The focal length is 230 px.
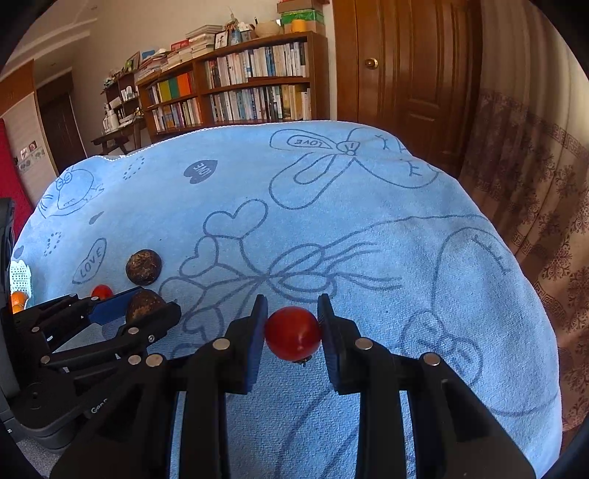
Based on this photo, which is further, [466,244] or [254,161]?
[254,161]

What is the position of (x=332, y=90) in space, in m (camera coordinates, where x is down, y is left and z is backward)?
(-0.888, -0.233, -1.091)

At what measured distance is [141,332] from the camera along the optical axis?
0.338 feet

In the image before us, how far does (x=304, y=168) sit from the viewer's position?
31.2 centimetres

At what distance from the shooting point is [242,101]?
1.19 metres

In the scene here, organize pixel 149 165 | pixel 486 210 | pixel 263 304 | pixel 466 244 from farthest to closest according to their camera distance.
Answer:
pixel 486 210, pixel 149 165, pixel 466 244, pixel 263 304

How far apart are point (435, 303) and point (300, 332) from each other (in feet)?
0.40

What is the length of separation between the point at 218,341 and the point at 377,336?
114 millimetres

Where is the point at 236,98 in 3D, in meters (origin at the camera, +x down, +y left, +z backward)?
(-0.911, 0.352, -1.195)

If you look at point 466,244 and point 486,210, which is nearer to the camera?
point 466,244

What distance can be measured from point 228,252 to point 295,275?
6.9cm

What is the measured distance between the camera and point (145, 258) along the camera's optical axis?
0.622ft

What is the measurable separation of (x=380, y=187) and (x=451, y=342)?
205 mm

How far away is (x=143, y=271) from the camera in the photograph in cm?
18.2

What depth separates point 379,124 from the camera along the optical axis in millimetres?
1109

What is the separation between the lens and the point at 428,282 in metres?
0.17

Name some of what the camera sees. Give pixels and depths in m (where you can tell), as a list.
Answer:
- red tomato [293, 334]: 0.101 m
- white basket [20, 275]

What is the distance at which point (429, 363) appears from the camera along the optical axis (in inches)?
2.40
